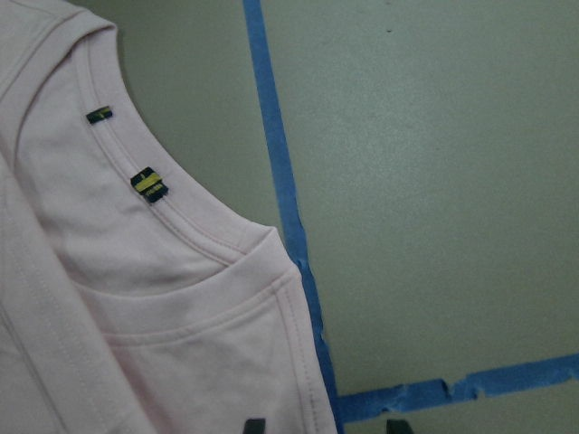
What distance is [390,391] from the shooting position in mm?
166

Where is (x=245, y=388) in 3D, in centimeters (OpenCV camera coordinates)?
(-1.8, 6.9, 16.6)

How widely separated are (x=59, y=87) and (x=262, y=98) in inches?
4.25

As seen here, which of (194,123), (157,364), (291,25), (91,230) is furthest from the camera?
(291,25)

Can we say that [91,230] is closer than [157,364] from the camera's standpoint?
No

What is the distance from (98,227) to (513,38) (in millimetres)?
239

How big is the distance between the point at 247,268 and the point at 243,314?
19 millimetres

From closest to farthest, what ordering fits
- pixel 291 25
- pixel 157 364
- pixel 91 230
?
pixel 157 364 < pixel 91 230 < pixel 291 25

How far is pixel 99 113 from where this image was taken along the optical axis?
8.41 inches

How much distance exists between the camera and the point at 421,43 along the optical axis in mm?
230

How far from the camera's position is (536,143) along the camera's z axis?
20.7 cm

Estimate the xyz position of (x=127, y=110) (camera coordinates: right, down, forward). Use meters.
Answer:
(-0.084, -0.054, 0.214)

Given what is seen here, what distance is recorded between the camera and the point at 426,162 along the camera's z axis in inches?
8.02

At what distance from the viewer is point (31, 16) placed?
23.9 cm

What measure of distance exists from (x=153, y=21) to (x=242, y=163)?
106 millimetres

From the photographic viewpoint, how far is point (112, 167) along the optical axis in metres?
0.202

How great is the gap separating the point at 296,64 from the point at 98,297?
15.2 cm

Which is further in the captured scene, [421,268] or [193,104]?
[193,104]

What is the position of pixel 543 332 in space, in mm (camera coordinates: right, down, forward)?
(105, 49, 174)

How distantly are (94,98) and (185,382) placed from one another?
5.91 inches

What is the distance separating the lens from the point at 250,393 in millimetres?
165

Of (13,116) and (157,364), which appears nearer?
(157,364)

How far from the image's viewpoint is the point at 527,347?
0.564ft
